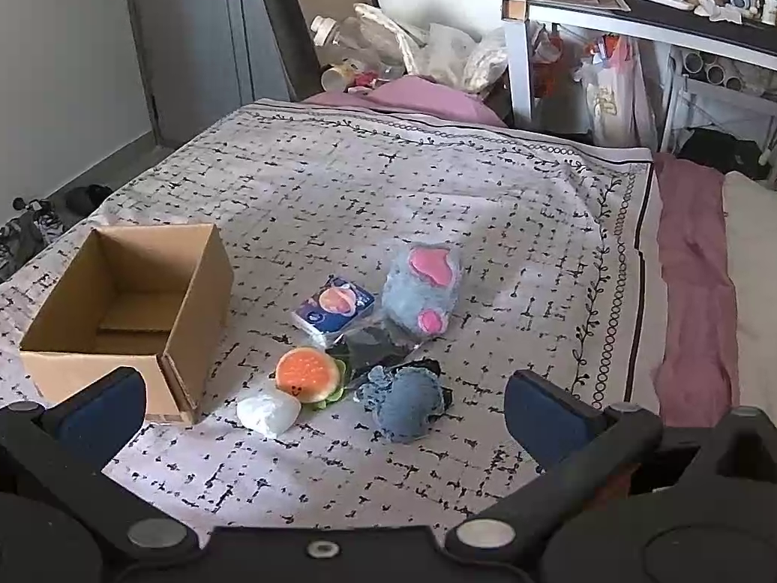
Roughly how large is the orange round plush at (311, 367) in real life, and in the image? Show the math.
Actual span: about 4.7 cm
Endpoints: (294, 397), (322, 350)
Span in the image = sqrt((322 - 294)^2 + (397 - 350)^2) = 55 px
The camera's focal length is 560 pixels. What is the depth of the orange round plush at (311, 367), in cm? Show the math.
Depth = focal length * actual span / span in the image = 560 * 4.7 / 55 = 47.9 cm
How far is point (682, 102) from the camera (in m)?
1.110
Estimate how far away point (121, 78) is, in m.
1.873
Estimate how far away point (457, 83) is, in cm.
109.3
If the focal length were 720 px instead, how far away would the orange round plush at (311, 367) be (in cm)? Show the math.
Depth = focal length * actual span / span in the image = 720 * 4.7 / 55 = 61.5 cm
